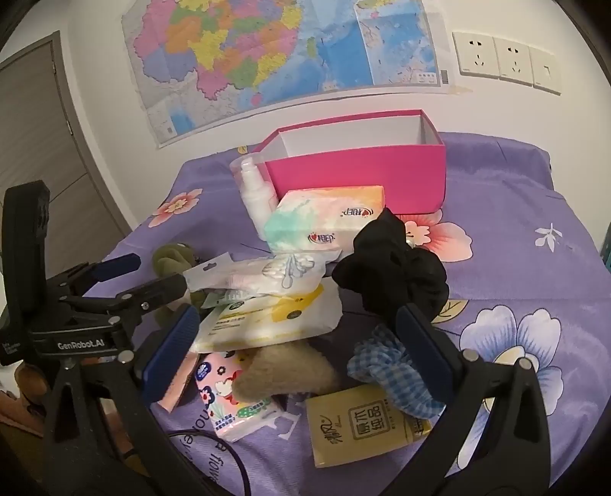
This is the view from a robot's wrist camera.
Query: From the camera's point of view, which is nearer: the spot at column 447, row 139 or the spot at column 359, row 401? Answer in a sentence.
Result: Of the spot at column 447, row 139 and the spot at column 359, row 401, nearest the camera position is the spot at column 359, row 401.
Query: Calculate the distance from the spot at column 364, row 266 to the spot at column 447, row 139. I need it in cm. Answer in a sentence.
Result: Going straight from the spot at column 364, row 266 to the spot at column 447, row 139 covers 37.3 cm.
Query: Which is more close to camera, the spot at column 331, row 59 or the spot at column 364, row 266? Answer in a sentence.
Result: Comparing the spot at column 331, row 59 and the spot at column 364, row 266, the smaller distance from the camera belongs to the spot at column 364, row 266.
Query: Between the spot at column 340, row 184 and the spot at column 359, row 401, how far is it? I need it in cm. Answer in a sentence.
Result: Measured point to point, the spot at column 359, row 401 and the spot at column 340, row 184 are 23.5 cm apart.
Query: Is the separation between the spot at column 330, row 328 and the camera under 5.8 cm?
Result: No.
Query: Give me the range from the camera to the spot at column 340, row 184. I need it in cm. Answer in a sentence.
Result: The distance between the lens and the spot at column 340, row 184 is 28.0 cm.
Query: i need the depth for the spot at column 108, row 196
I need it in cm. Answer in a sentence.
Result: The spot at column 108, row 196 is at a depth of 109.2 cm.
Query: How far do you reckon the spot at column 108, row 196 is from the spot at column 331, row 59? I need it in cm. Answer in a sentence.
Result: The segment joining the spot at column 108, row 196 and the spot at column 331, row 59 has a length of 144.3 cm.
